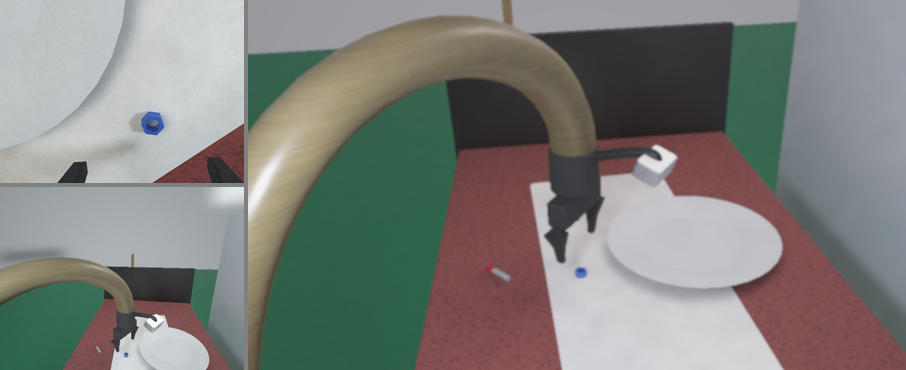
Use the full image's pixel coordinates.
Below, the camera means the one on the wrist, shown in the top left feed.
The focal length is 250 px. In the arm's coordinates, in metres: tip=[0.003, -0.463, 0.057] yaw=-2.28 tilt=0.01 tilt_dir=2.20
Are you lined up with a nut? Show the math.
Nut: at (153, 128)
Going straight down, the gripper lands at: (146, 128)
Gap right in the image ≈ 0.005 m
Gap up in the image ≈ 0.002 m
Image right, in the arm's axes = (cos(yaw), sin(yaw)) = (cos(-2.28), sin(-2.28)) = (-0.651, -0.759)
Image up, in the arm's axes = (-sin(yaw), cos(yaw)) = (0.759, -0.651)
Move = gap right × image right + gap up × image up = 0.005 × (-0.651, -0.759) + 0.002 × (0.759, -0.651) = (-0.002, -0.005) m
New position = tip + move = (0.003, -0.463) + (-0.002, -0.005) = (0.001, -0.468) m
Distance to move = √((-0.002)² + (-0.005)²) = 0.005 m
Lined up (within 0.02 m)? 0.005 < 0.02, so yes
